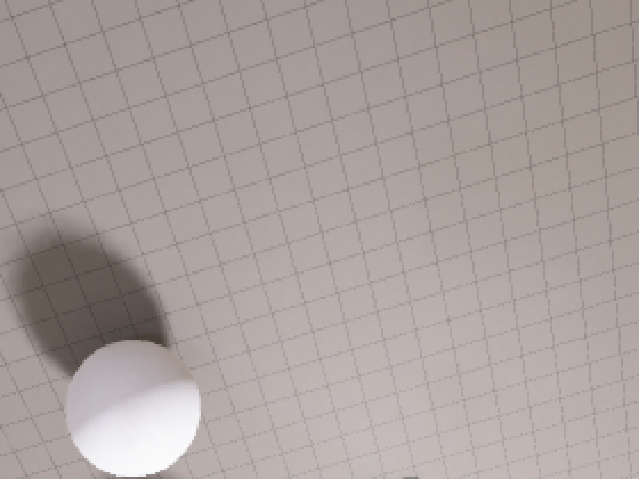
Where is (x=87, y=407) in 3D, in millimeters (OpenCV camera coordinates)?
(-63, 46, 191)

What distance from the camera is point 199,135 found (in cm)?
20.5

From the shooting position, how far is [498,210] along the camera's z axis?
0.771 ft

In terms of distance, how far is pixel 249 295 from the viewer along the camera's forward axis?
22.6cm

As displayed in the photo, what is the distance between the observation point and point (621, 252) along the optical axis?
0.250m

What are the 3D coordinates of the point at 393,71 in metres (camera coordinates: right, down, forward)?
(0.019, -0.046, 0.212)

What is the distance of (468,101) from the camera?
0.723 feet

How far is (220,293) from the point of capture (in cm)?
22.4

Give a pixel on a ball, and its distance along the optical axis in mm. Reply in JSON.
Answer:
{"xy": [133, 407], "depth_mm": 190}

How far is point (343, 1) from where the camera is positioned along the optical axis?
202mm

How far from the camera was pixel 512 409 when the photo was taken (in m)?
0.264
